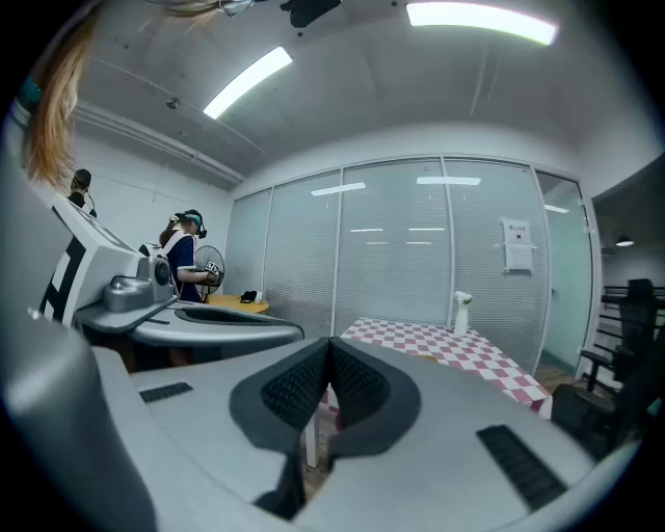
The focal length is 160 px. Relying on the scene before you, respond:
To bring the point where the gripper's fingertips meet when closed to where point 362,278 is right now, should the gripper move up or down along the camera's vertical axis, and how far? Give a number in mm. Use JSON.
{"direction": "down", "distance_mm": 103}

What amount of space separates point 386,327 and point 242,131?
11.672 ft

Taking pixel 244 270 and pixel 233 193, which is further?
pixel 233 193

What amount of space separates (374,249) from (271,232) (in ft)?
4.57

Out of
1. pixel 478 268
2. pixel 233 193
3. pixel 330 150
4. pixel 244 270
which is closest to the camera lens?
pixel 478 268

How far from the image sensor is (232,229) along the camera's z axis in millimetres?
2468

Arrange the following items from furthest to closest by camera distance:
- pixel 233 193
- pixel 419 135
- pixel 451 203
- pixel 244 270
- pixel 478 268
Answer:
pixel 233 193 > pixel 244 270 > pixel 419 135 > pixel 451 203 > pixel 478 268

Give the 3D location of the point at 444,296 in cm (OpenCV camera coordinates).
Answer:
(94.1, 29.1, 116.9)

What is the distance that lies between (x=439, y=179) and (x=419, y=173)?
0.662 feet

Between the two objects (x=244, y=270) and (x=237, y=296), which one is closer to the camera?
(x=237, y=296)

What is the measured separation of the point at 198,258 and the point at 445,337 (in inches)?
124.62

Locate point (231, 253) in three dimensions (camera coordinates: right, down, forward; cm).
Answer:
(-178.5, -16.9, 242.4)

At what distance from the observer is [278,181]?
2.06 meters

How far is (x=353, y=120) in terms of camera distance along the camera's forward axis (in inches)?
64.27

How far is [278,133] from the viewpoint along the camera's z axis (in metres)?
2.17

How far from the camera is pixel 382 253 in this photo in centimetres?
142.3

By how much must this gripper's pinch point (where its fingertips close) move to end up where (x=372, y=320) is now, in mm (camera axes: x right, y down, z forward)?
(344, 459, 1213)

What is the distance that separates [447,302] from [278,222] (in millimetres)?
2093

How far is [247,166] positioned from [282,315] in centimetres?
271.5

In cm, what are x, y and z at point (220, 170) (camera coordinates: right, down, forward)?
(-189.4, -153.3, 205.3)

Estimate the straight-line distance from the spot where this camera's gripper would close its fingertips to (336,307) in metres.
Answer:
1.52

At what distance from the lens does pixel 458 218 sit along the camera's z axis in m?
1.15

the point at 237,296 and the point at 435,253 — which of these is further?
the point at 237,296

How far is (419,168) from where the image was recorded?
1.31m

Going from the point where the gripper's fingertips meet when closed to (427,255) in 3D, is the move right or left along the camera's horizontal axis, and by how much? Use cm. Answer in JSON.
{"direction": "right", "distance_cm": 82.4}

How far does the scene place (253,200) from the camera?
90.15 inches

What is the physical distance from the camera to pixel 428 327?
43.18 inches
